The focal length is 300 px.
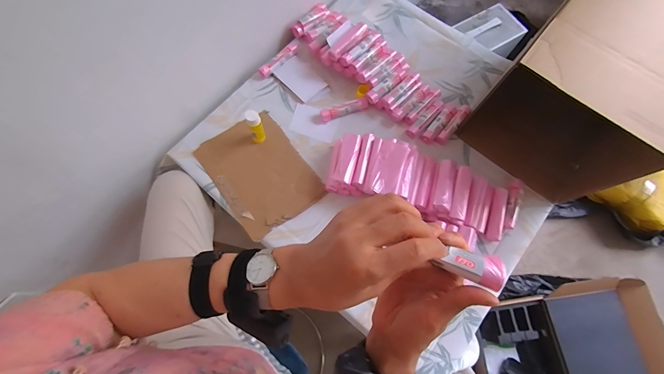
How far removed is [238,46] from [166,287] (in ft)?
1.92

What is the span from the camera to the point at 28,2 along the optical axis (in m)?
0.31

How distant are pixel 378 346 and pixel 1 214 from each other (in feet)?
2.05

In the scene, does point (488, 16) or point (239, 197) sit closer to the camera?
point (239, 197)

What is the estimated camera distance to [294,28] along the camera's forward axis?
2.589 ft

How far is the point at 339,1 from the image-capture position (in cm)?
89.1

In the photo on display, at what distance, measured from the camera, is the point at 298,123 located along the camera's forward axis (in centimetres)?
75.5

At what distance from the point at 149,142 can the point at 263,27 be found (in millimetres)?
379

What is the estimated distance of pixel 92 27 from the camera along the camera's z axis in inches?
15.82

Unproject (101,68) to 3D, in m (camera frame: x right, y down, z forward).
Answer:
(-0.352, -0.180, 0.464)

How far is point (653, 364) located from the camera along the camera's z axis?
963mm

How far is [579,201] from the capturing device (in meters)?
1.14

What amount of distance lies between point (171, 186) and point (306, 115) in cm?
35.6

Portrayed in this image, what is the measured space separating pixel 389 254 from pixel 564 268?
121.1cm

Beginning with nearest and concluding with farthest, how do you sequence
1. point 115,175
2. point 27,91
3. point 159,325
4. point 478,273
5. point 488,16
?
point 478,273, point 159,325, point 27,91, point 115,175, point 488,16

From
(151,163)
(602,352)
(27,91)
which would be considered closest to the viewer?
(27,91)

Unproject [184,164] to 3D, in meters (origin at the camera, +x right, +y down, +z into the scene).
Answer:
(-0.344, -0.053, 0.710)

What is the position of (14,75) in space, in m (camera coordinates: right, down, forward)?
(-0.384, -0.135, 0.368)

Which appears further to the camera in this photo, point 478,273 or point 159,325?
point 159,325

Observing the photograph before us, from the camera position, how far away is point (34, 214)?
54.3 centimetres

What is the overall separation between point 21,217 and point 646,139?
3.413 ft

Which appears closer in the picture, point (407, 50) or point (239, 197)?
point (239, 197)

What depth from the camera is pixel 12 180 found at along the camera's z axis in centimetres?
47.8
